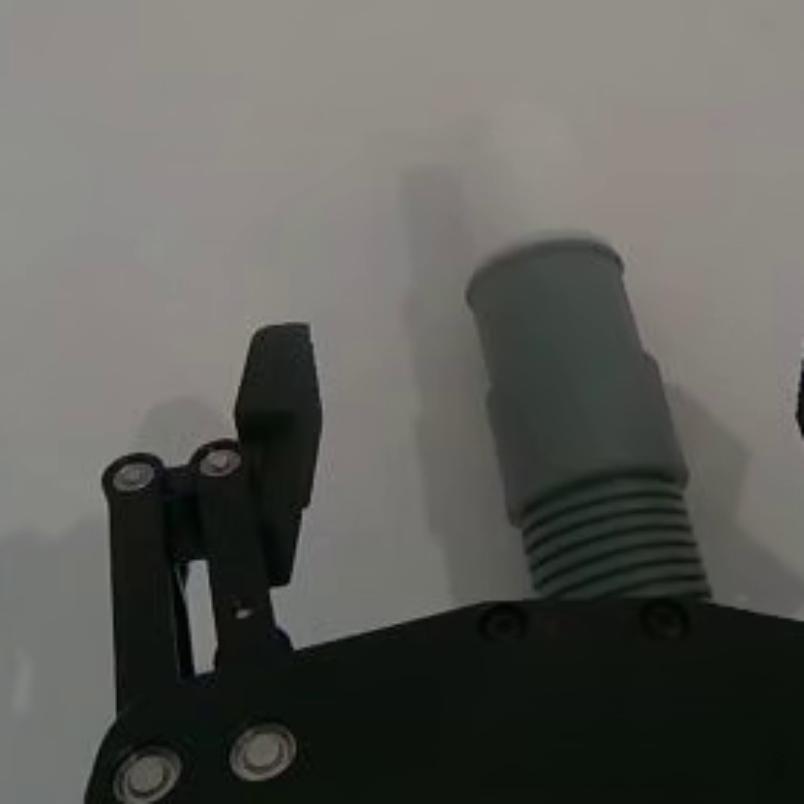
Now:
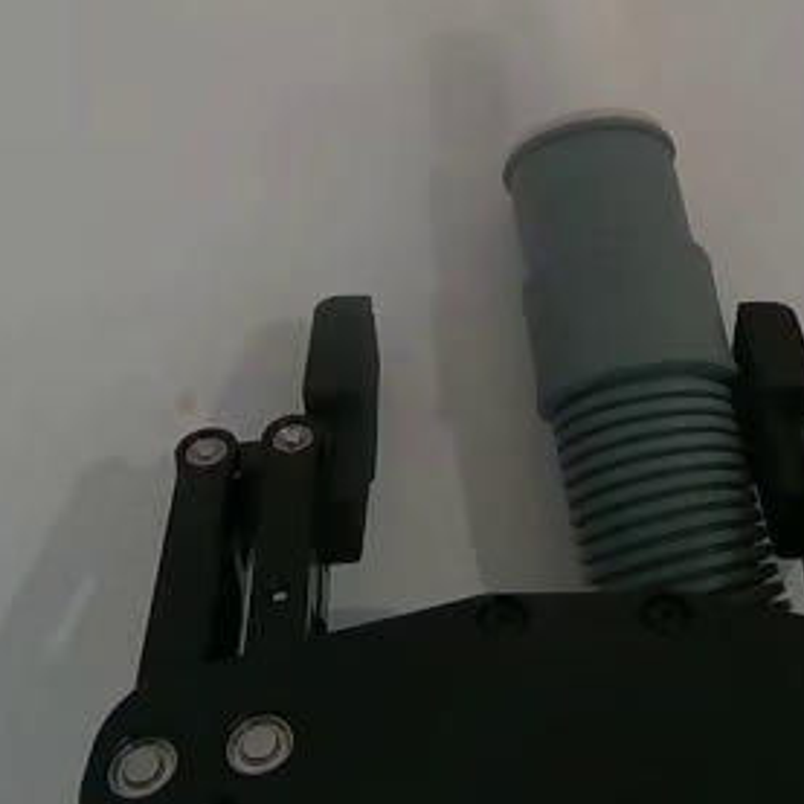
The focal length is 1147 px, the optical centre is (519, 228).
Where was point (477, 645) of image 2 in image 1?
on the gripper
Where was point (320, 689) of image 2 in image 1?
on the gripper
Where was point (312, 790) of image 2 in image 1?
on the gripper
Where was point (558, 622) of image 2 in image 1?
on the gripper
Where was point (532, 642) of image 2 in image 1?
on the gripper
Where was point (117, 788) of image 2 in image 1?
on the gripper
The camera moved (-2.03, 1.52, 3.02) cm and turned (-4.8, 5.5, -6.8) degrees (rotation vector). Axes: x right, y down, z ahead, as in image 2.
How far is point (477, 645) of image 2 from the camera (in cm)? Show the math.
Same point in image 1: it moves with the camera, so can't triangulate
Estimated depth ≈ 10.0 cm
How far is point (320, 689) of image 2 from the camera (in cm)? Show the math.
Same point in image 1: it moves with the camera, so can't triangulate
Estimated depth ≈ 9.8 cm
